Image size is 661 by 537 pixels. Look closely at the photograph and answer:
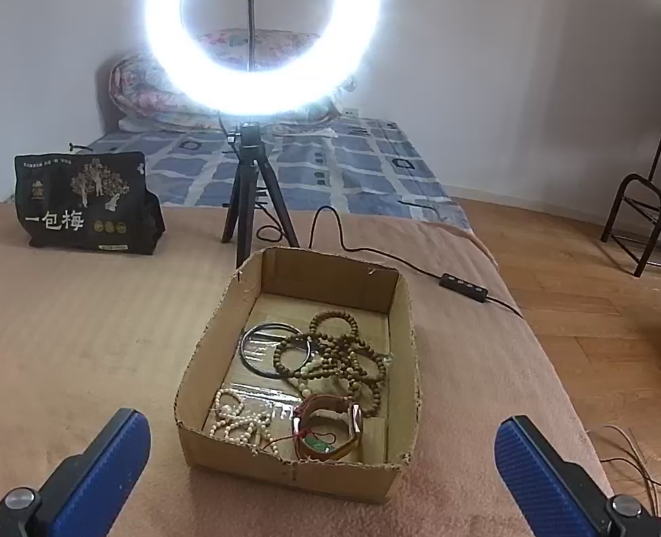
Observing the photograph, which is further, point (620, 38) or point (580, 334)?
point (620, 38)

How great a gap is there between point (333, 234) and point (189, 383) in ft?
1.325

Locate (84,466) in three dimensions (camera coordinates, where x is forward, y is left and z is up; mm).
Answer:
(71, 53, -42)

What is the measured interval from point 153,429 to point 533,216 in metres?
1.924

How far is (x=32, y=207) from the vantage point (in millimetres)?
509

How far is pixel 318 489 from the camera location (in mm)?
278

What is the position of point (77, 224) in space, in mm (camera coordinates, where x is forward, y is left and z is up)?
(526, 367, 69)

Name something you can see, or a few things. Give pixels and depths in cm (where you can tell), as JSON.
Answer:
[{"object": "dark bangle", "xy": [258, 349]}, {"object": "open cardboard box", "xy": [401, 308], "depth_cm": 43.0}, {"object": "reddish bracelet", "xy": [326, 427]}, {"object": "tripod", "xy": [244, 209], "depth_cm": 49.9}, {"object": "black printed bag", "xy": [82, 200], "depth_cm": 51.6}]

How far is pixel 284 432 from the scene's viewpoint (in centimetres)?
32.6

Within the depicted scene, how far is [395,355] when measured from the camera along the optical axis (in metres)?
0.404

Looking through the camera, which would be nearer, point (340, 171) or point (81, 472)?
point (81, 472)

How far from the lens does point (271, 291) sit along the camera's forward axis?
1.617 ft

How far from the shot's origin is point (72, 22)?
82.4cm

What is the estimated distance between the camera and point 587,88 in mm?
1565

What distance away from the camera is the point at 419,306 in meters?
0.519

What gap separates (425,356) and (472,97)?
1.555m

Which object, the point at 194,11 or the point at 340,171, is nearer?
the point at 340,171

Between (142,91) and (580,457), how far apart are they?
1.339m
